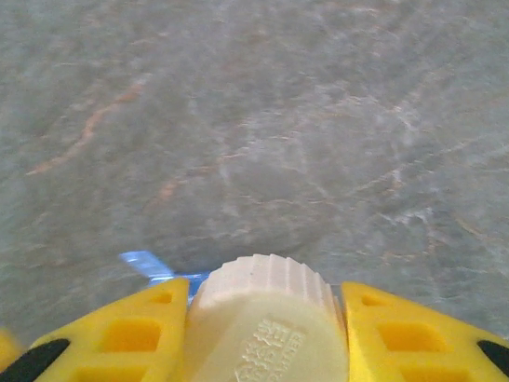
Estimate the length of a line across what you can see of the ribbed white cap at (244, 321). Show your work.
Actual size ≈ 3.1 cm
Edges: (189, 321), (341, 321)
Size in pixels = 341 - 189 = 152 px
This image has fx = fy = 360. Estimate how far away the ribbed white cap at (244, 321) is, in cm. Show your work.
Distance = focal length × actual size / size in pixels = 360 × 3.1 / 152 = 7.3 cm
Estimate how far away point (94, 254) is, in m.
0.359
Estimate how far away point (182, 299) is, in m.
0.079
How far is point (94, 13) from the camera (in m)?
0.360
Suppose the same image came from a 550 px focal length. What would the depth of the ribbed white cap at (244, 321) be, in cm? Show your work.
Distance = focal length × actual size / size in pixels = 550 × 3.1 / 152 = 11.2 cm
